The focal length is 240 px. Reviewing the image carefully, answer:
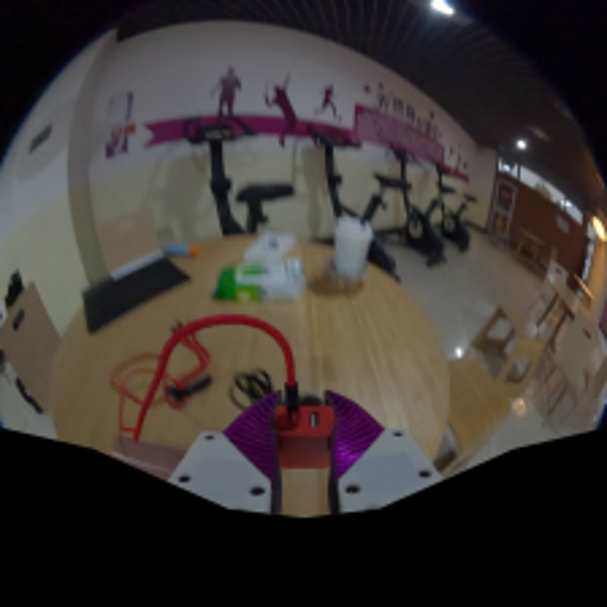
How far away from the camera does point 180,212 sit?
5.576 ft

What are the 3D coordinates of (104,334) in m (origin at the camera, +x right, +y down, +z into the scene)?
(-0.437, 0.071, 0.374)

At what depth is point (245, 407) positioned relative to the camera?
30.6 cm

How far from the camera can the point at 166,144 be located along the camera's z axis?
1.293 meters

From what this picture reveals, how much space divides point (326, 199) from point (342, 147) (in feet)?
2.274

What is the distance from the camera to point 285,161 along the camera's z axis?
198.0 cm

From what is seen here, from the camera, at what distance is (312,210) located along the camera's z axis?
2460mm

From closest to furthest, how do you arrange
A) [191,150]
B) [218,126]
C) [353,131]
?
[218,126], [191,150], [353,131]

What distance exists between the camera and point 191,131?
1.266 meters

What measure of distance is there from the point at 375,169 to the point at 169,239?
8.330 ft

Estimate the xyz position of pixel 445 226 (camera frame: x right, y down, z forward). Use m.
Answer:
(2.641, -1.417, 3.665)

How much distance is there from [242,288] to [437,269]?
2916 mm

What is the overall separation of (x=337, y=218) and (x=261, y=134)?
108.1 cm

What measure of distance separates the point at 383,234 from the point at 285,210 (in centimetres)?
181.1

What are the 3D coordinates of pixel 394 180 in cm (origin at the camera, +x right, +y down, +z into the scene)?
(71.2, -96.1, 158.6)

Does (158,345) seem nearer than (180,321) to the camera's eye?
Yes

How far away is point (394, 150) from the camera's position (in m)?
2.462

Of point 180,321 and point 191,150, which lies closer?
point 180,321

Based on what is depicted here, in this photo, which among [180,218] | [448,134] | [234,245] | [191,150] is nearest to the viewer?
[234,245]

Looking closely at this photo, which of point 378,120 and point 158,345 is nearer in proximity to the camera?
point 158,345

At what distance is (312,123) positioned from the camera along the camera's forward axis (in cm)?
186.6

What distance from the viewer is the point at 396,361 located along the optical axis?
393 millimetres

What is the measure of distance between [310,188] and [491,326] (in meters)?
2.147
